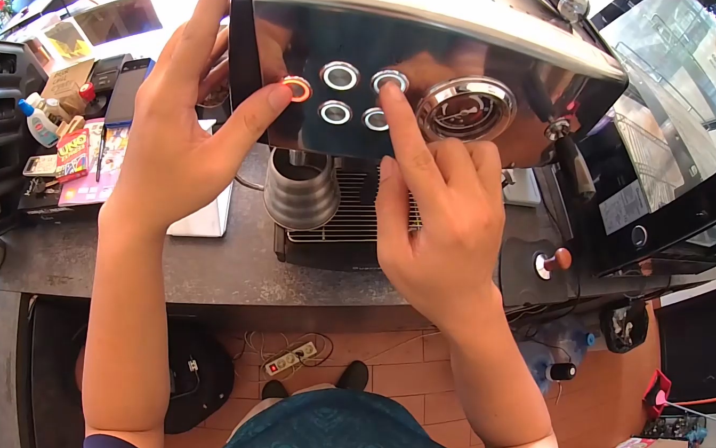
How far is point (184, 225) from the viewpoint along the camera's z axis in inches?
19.92

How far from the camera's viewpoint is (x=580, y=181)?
0.197 m

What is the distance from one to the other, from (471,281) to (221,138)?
174 millimetres

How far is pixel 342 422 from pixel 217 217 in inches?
15.34

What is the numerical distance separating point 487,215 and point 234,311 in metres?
1.262

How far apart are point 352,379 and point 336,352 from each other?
0.448 feet

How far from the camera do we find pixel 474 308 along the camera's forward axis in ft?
0.695

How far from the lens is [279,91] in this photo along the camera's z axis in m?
0.181

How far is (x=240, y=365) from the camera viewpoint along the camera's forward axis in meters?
1.201

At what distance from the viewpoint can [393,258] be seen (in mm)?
205

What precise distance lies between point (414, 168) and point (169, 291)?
51.1cm

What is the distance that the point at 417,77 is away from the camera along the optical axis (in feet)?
0.663

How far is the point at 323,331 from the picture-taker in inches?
51.87

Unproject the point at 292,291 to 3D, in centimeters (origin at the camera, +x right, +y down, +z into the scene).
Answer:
(-11.3, 11.7, 55.4)

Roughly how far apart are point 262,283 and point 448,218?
44.4 centimetres

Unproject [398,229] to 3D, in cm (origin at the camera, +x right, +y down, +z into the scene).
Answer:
(2.5, 0.3, 20.5)

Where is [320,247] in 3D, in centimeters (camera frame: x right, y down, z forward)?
(-5.5, 3.5, 48.1)

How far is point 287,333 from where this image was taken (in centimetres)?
129.8
